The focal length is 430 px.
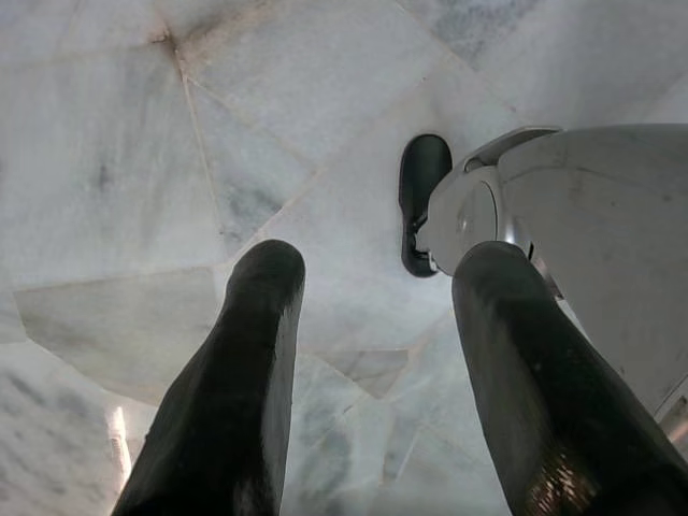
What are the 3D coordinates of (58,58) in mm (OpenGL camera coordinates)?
(-388, 270, -571)

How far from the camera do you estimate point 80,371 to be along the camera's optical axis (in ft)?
2.321

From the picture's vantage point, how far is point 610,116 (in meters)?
0.554

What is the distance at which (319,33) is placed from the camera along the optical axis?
1.785 ft

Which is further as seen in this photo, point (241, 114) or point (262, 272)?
point (241, 114)

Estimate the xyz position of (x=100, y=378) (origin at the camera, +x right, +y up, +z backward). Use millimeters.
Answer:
(-410, -199, -707)

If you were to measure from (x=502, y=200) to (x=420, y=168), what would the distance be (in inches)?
13.31

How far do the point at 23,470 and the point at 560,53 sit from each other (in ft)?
3.607

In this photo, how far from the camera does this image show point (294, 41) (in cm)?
54.8

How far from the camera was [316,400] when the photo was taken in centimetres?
68.7

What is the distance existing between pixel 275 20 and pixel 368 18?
0.117m

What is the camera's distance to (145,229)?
62.9cm

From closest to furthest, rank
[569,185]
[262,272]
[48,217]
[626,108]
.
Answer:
[262,272], [569,185], [626,108], [48,217]

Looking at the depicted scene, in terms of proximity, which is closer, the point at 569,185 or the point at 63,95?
the point at 569,185

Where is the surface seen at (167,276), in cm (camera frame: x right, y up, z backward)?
(-27.2, -2.7, -64.7)

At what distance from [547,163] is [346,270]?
1.471 feet

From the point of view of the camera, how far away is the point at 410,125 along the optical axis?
56.7 centimetres

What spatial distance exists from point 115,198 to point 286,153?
0.262m

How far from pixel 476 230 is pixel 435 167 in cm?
31.1

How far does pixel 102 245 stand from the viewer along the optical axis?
0.641 m

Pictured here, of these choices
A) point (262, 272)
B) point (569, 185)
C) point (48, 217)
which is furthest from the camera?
point (48, 217)

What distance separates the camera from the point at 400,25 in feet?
1.762
